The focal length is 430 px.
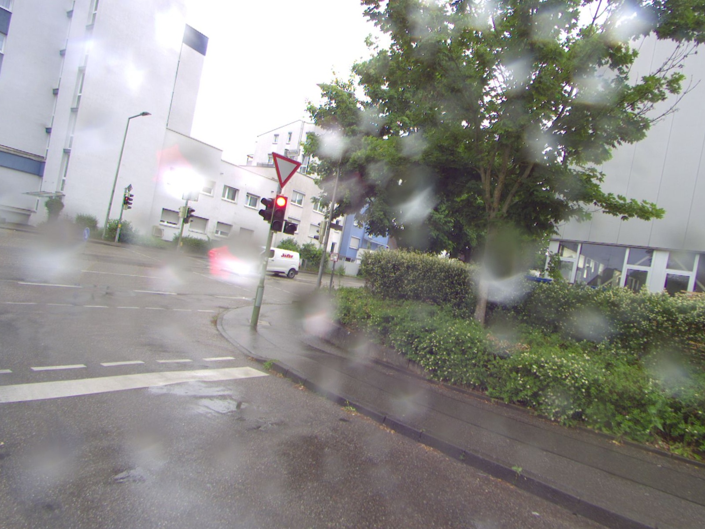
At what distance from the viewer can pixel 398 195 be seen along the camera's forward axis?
15.1 meters

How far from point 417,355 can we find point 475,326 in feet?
3.89

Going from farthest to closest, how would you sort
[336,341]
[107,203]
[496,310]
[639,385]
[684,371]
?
[107,203] > [336,341] > [496,310] > [684,371] > [639,385]

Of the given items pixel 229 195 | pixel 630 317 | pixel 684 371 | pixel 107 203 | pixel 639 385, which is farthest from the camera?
pixel 229 195

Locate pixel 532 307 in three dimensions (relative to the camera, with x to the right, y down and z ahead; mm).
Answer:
(3372, 773, 7936)

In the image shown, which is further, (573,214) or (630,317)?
(573,214)

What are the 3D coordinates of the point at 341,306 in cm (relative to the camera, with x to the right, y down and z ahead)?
(-24, 89, 949)

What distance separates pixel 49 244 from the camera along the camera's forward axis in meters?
22.9

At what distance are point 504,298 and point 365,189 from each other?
8.90 metres

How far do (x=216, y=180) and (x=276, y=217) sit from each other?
752cm

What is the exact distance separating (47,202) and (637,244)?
3600 centimetres

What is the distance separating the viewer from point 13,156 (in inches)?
1263

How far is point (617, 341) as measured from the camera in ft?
22.0

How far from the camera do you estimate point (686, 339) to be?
5910mm

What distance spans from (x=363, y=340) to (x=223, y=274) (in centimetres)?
1883

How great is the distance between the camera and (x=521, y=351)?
6.28m

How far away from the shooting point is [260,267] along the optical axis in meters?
28.0

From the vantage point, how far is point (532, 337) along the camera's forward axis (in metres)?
7.14

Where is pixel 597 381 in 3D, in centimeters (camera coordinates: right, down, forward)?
(300, 138, 513)

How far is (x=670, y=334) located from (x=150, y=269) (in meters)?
20.6

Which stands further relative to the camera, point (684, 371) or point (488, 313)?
point (488, 313)

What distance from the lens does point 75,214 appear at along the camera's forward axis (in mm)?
30876

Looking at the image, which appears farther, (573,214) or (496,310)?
(496,310)
